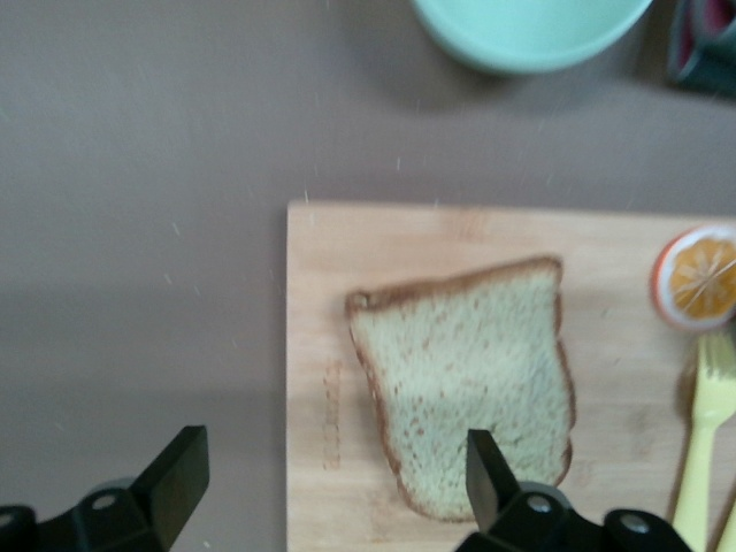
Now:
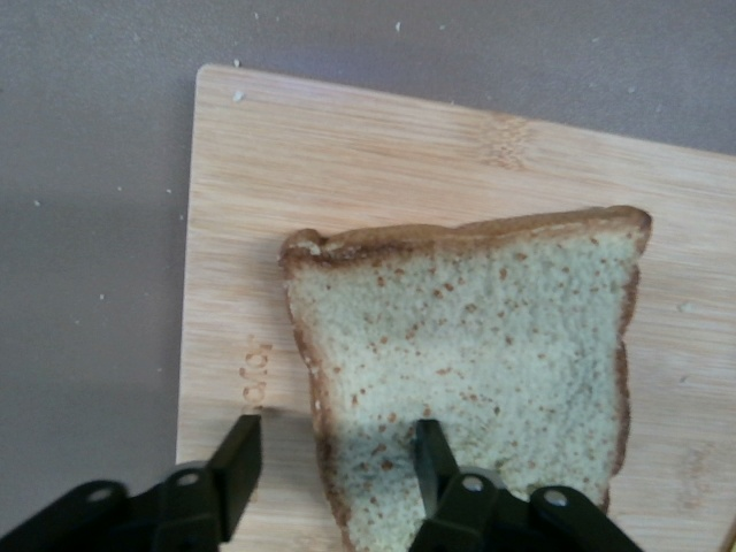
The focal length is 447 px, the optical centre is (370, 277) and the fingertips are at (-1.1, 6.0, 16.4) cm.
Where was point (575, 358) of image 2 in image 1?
[530, 352]
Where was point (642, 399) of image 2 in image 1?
[590, 378]
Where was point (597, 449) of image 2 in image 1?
[556, 410]
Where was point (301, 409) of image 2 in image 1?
[363, 401]
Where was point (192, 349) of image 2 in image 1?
[293, 369]
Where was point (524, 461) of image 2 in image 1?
[509, 423]
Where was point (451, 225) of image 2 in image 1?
[443, 277]
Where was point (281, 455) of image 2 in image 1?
[352, 434]
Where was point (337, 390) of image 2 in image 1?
[385, 385]
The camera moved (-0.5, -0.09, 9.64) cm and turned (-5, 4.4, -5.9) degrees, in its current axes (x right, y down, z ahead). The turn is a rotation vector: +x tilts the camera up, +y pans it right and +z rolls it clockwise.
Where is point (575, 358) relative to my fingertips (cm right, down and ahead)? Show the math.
Same point in image 1: (530, 352)
Lens distortion: small
With the camera's turn undone = (530, 352) rotated by (5, -4.4, 5.9) degrees = (484, 325)
Parallax in x = 484 - 575 = -91 px
Pixels from centre = 484 - 370 = 114 px
Depth = (focal length * move right - pixels from centre * move ahead) / parallax = (447 * (-0.5) - 114 * 9.64) / (-91) = (-223.5 - 1098.96) / (-91) = -1322.46 / (-91) = 14.5 cm
Right of the camera = (x - centre x) * depth / focal length = (575 - 370) * 14.5 / 447 = 6.6 cm
Down from the camera = (y - centre y) * depth / focal length = (358 - 277) * 14.5 / 447 = 2.6 cm
From the fingertips = (right, down, depth) - fingertips = (6.6, 2.6, 14.5) - (-1.1, 6.0, 16.4) = (7.7, -3.4, -1.9) cm
Is that point where the fingertips would close? no
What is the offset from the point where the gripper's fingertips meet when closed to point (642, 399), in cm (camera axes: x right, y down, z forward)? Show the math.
Same point in image 1: (590, 378)
Lens distortion: small
With the camera's turn undone = (590, 378) rotated by (5, -4.4, 5.9) degrees = (537, 354)
Parallax in x = 537 - 642 = -105 px
Pixels from centre = 537 - 370 = 167 px
Depth = (focal length * move right - pixels from centre * move ahead) / parallax = (447 * (-0.5) - 167 * 9.64) / (-105) = (-223.5 - 1609.88) / (-105) = -1833.38 / (-105) = 17.5 cm
Right of the camera = (x - centre x) * depth / focal length = (642 - 370) * 17.5 / 447 = 10.6 cm
Down from the camera = (y - centre y) * depth / focal length = (399 - 277) * 17.5 / 447 = 4.8 cm
From the fingertips = (right, down, depth) - fingertips = (10.6, 4.8, 17.5) - (-1.1, 6.0, 16.4) = (11.7, -1.2, 1.1) cm
Is that point where the fingertips would close? no
